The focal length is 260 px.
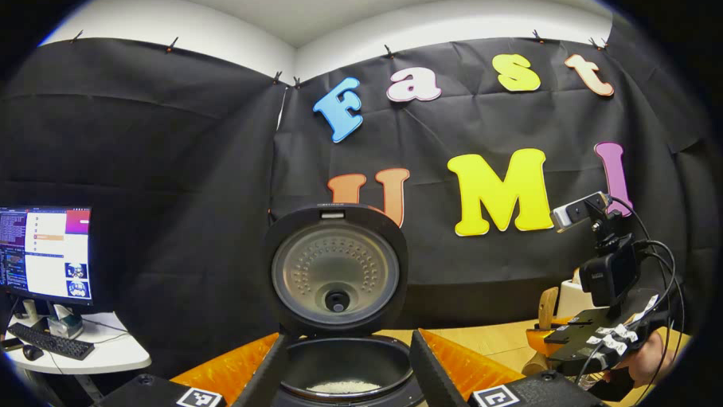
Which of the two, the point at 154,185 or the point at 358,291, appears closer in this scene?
the point at 358,291

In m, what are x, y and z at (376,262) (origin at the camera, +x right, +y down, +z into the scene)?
(0.022, 0.096, 0.357)

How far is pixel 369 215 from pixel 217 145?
0.870 meters

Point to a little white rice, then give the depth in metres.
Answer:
(339, 386), 0.309 metres

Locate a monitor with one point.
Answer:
(44, 252)

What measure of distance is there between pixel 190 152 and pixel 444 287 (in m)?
1.045

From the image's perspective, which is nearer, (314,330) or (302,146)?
(314,330)

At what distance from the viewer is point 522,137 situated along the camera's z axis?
2.260ft

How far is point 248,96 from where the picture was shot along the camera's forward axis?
102.1 centimetres

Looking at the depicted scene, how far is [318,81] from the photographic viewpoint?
110.8 cm

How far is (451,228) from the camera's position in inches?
29.59

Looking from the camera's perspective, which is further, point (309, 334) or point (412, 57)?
point (412, 57)

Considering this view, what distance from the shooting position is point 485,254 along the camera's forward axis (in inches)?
27.15

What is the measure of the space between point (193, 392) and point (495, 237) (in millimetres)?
789

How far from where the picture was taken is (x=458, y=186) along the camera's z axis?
2.516 feet

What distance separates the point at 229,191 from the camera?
0.921 metres

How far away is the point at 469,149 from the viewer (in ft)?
2.516

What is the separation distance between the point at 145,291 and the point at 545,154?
1.428 metres

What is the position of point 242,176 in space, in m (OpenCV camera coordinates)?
(-0.492, -0.138, 0.976)
